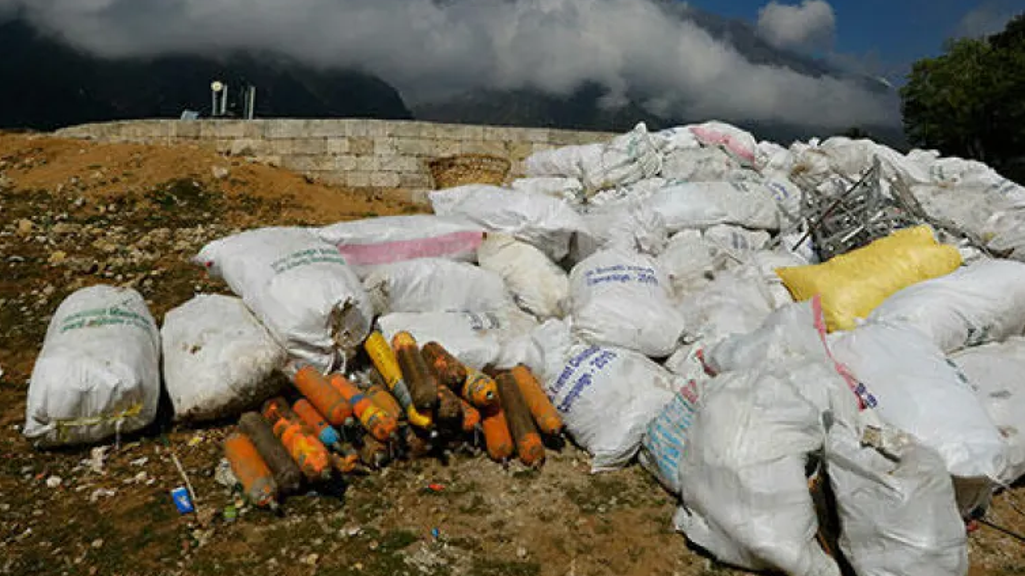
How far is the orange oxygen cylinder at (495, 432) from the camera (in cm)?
276.9
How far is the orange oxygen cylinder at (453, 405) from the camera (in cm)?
270.4
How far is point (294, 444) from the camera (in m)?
2.459
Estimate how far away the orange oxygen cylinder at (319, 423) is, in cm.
264.1
